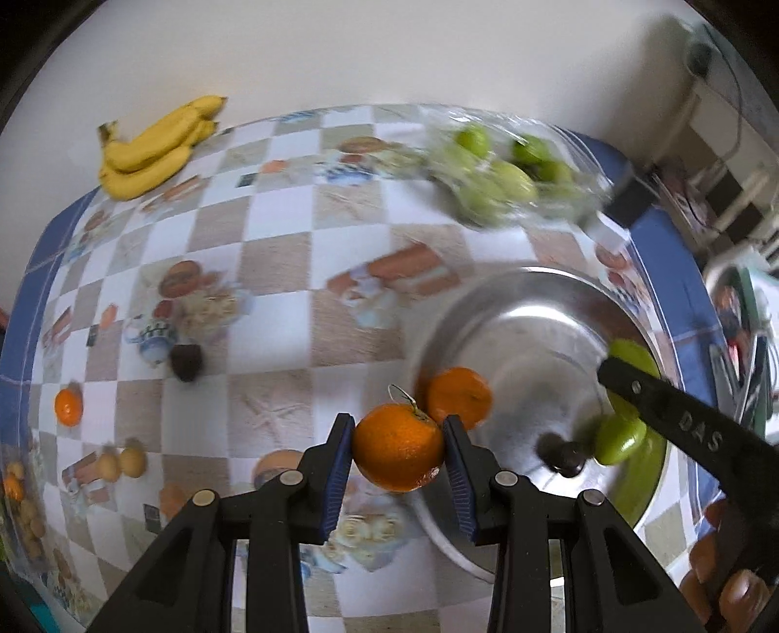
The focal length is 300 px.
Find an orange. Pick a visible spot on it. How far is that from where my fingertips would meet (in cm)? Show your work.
Where the fingertips would meet: at (394, 420), depth ≈ 13.1 cm
Orange: at (461, 392), depth ≈ 16.6 cm
Forward = object depth - fingertip depth = 16.6 - 13.1 = 3.5 cm
Right of the fingertips ≈ 3.8 cm
Down from the fingertips ≈ -0.6 cm
Distance = √(forward² + right² + down²) = √(3.5² + 3.8² + (-0.6)²) = 5.2 cm
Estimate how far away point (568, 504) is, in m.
0.066
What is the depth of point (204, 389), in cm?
19.0
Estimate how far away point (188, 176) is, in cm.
27.4
